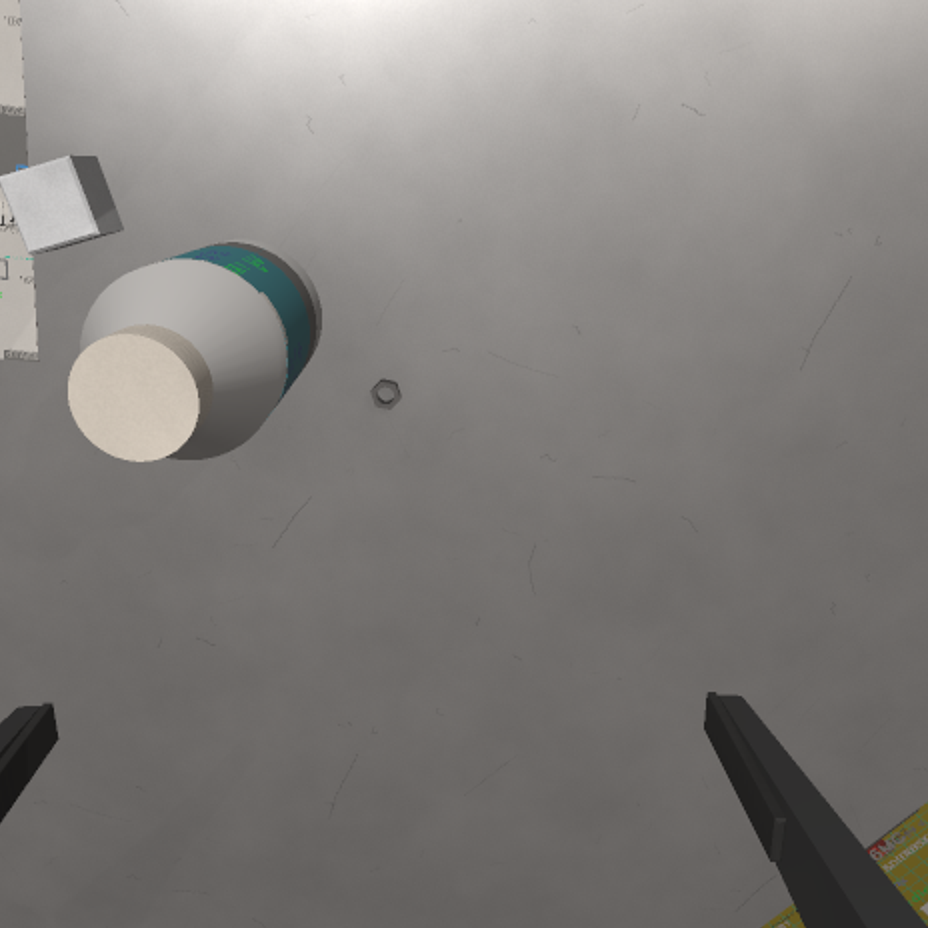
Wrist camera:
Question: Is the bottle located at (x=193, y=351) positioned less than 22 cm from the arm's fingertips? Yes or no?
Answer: Yes

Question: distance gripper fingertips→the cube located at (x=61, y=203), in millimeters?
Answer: That's about 220 mm.

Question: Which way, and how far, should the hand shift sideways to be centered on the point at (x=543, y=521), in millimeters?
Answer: Maybe 50 mm to the right.

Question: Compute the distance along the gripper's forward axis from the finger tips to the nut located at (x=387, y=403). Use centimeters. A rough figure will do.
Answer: Around 20 cm to go.

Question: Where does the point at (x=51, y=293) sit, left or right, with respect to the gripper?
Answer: The point at (x=51, y=293)? left.

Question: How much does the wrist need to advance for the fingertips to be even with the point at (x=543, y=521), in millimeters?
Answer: Still 200 mm.

